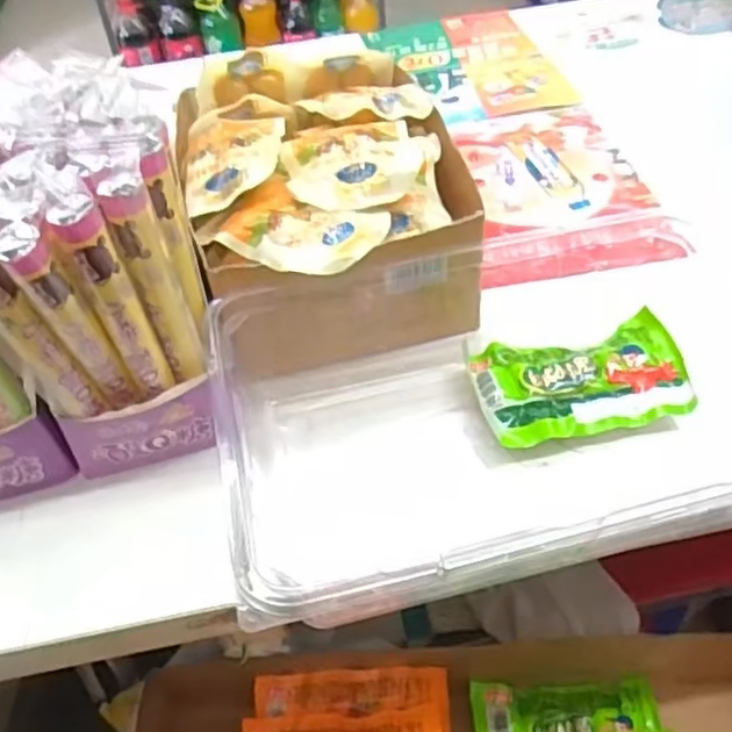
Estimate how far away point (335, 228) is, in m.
0.396
